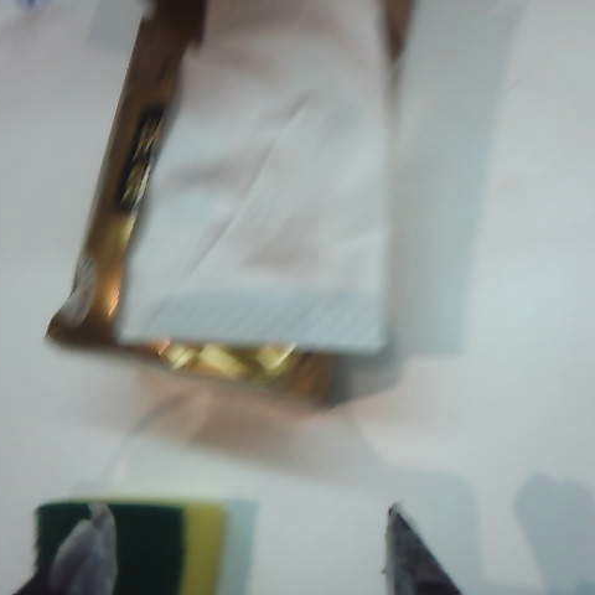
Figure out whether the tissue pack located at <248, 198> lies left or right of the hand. left
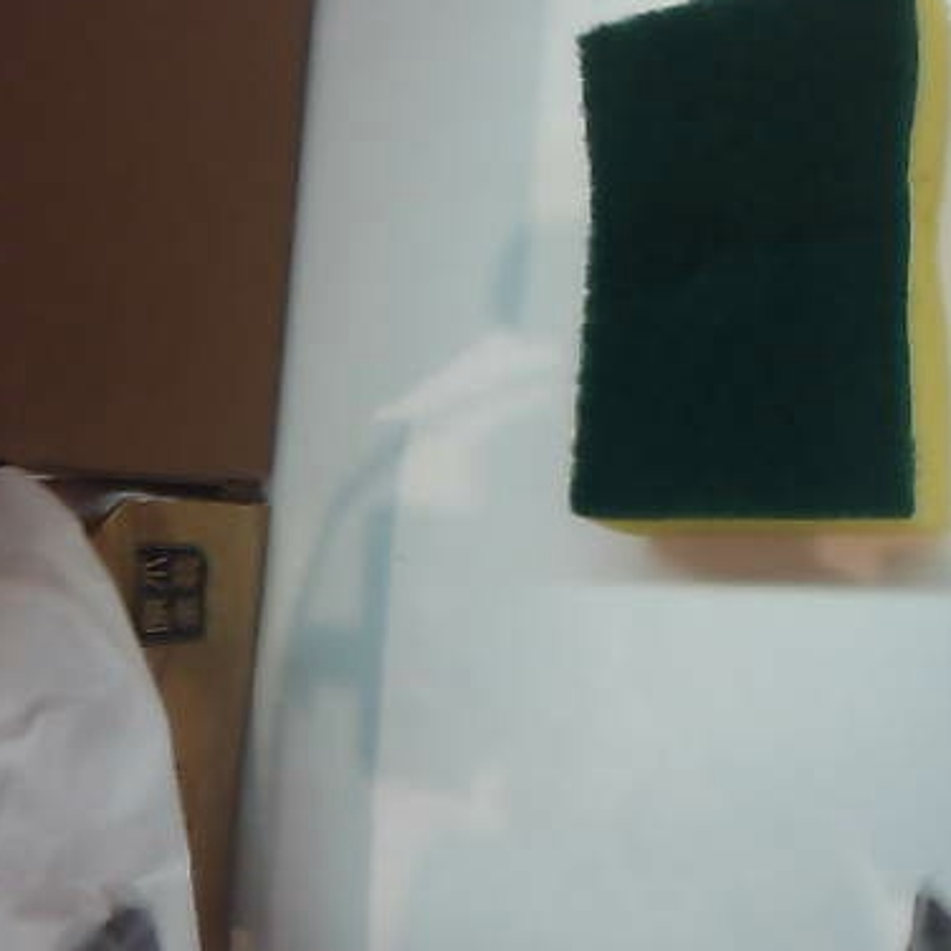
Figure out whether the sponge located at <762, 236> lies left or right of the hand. right
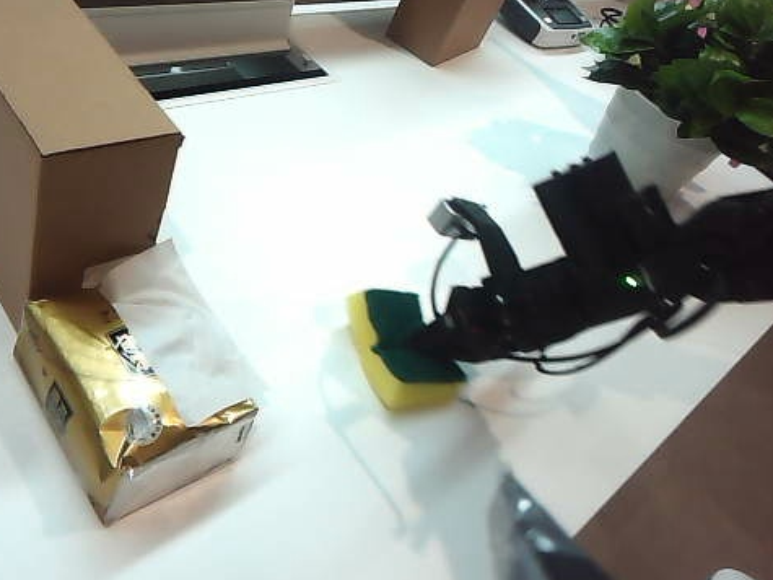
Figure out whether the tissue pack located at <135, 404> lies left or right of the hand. left
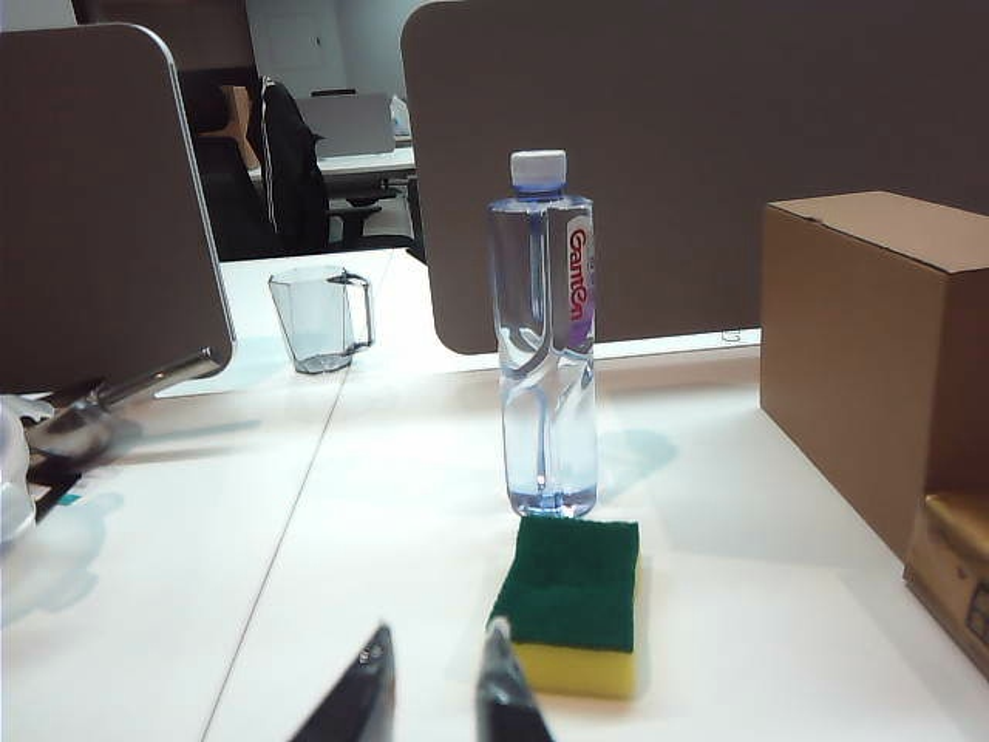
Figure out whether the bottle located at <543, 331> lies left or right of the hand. right
